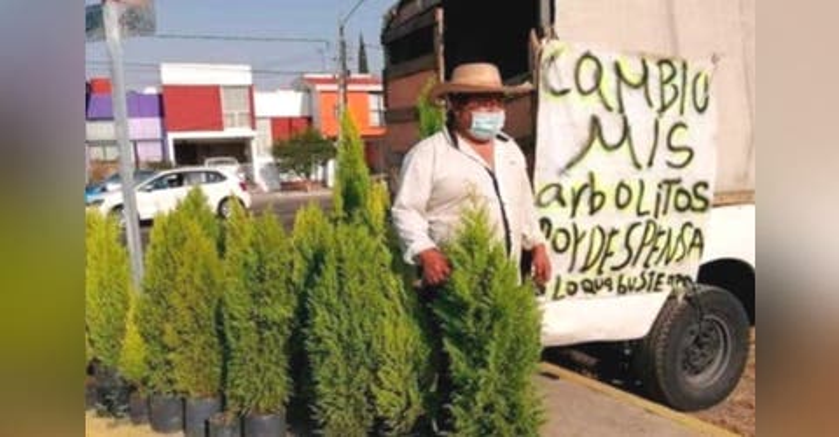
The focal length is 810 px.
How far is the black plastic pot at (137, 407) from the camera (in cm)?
371.5
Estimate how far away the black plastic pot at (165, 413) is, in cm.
358.2
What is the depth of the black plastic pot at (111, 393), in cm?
383.2
